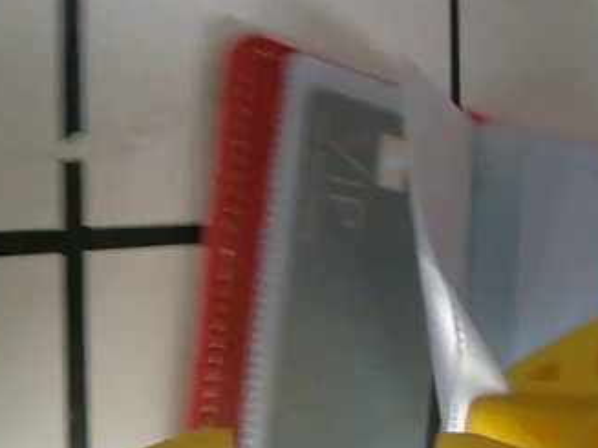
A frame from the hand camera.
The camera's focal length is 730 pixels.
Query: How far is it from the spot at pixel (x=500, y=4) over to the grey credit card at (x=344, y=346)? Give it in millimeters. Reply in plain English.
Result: I get 104 millimeters.
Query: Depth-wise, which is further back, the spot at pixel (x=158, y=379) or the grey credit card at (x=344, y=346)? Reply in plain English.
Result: I think the grey credit card at (x=344, y=346).
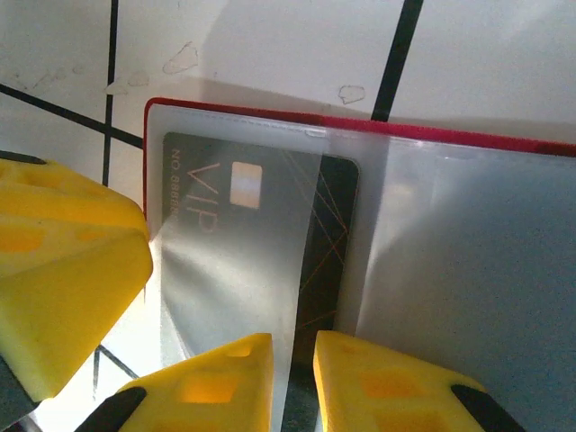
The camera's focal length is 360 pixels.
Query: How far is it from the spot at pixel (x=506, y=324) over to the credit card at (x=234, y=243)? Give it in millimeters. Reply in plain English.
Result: I get 64 millimeters.
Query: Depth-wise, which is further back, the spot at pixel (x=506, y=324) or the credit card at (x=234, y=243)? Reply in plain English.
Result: I think the credit card at (x=234, y=243).
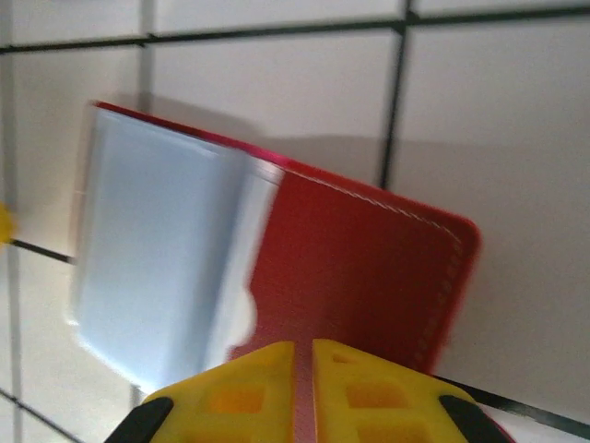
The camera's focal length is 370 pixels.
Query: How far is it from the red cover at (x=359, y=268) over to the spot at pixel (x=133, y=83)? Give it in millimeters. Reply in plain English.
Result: I get 118 millimeters.
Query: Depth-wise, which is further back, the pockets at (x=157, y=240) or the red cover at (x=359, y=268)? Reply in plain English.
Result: I think the pockets.
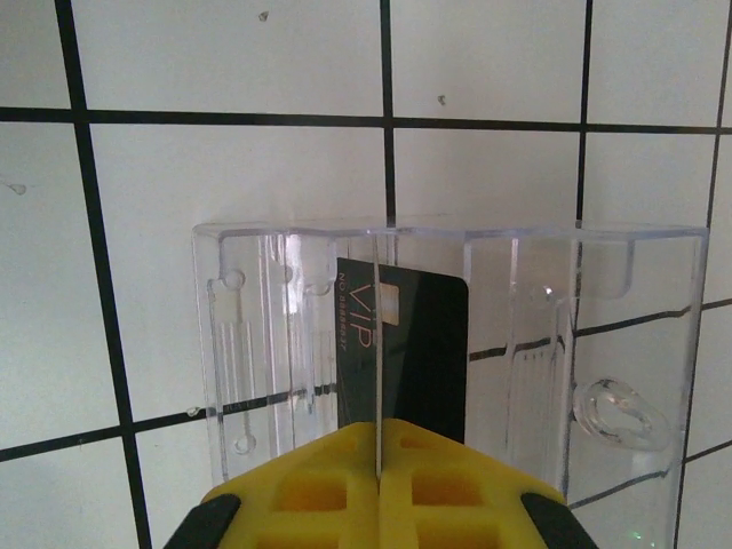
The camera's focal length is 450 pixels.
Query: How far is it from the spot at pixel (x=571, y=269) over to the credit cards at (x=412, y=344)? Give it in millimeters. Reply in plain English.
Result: I get 134 millimeters.
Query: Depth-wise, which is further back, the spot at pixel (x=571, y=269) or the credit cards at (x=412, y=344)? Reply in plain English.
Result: I think the spot at pixel (x=571, y=269).
